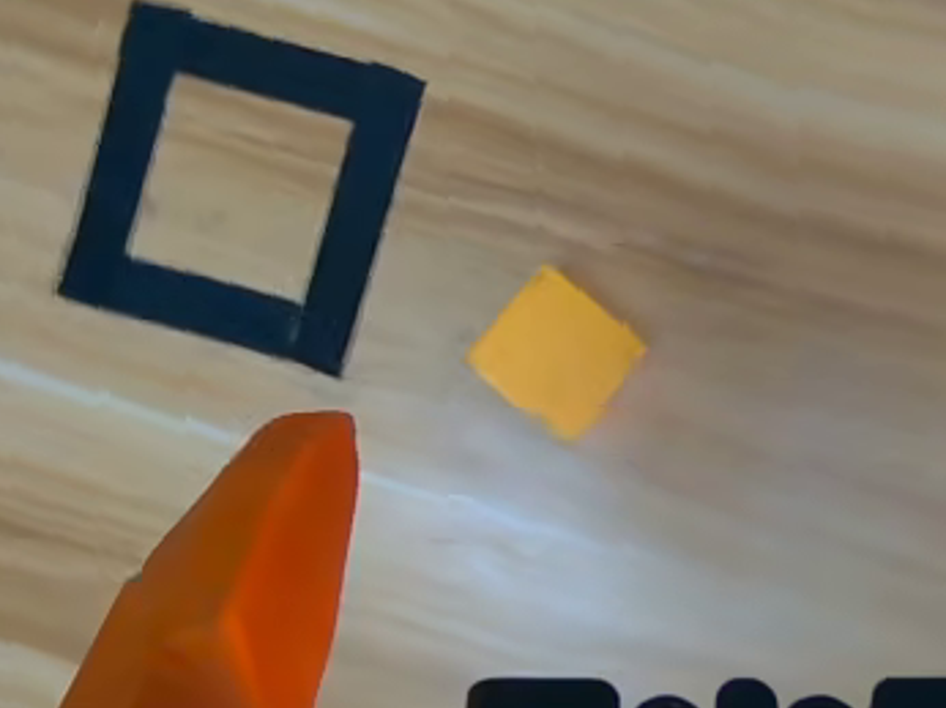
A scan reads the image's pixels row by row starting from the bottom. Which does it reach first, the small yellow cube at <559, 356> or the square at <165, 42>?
the small yellow cube
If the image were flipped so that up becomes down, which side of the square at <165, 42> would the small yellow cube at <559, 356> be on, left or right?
right
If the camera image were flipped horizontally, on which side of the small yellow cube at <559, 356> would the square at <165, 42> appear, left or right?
right
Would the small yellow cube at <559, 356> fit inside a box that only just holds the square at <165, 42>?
yes
